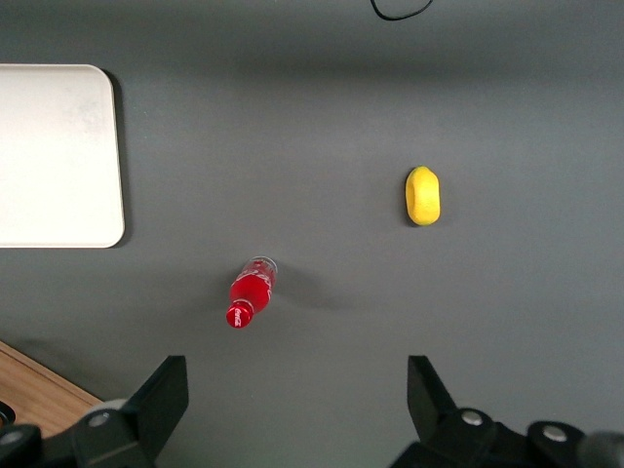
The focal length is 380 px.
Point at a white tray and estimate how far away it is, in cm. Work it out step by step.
Position in the image: (58, 156)
Opposite edges: (62, 64), (62, 248)
Apparent size = 248 − 64 = 184 px
Physical size ≈ 27.4 cm
Depth = focal length × physical size ÷ apparent size = 380 × 27.4 ÷ 184 = 56.6 cm
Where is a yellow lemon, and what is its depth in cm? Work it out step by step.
Position in the image: (423, 195)
Opposite edges: (423, 166), (423, 225)
Apparent size = 225 − 166 = 59 px
Physical size ≈ 8.6 cm
Depth = focal length × physical size ÷ apparent size = 380 × 8.6 ÷ 59 = 55.4 cm
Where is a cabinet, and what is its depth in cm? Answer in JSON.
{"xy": [39, 392], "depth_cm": 57.8}
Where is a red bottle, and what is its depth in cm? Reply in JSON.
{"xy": [251, 293], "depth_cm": 45.5}
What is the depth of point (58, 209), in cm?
57.7
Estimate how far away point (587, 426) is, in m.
0.652
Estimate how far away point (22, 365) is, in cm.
60.2
